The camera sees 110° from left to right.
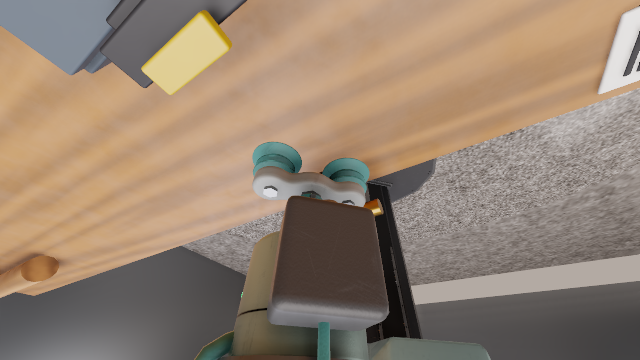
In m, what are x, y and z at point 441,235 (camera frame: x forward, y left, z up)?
(1.998, -1.077, -0.492)

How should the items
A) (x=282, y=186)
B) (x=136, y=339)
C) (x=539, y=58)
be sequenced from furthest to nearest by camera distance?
(x=136, y=339), (x=539, y=58), (x=282, y=186)

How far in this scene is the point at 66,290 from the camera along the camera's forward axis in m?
1.537

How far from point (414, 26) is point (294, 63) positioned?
0.367ft

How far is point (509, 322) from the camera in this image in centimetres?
298.5

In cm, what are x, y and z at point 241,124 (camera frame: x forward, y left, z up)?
(27.6, 9.6, 6.8)

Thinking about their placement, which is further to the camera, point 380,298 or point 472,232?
point 472,232

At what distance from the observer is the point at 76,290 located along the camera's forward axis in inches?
62.08

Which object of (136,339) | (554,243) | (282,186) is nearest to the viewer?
(282,186)

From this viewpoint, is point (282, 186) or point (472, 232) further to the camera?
point (472, 232)

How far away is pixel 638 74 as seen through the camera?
217 mm

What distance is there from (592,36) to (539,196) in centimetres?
189.3

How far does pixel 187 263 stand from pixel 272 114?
2.577m

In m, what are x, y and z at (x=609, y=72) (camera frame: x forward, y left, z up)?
(0.216, -0.277, 0.103)

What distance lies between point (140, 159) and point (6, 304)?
2.015m

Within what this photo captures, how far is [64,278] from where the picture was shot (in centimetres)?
72.9

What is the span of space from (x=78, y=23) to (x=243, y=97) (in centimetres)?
12.8

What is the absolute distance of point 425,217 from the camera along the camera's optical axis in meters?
1.796

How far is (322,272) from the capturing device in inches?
2.41

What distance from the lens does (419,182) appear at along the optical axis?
3.670 feet

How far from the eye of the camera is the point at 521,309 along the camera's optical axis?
9.841 ft

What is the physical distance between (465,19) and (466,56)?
0.032 metres

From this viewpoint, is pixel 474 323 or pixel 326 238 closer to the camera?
pixel 326 238
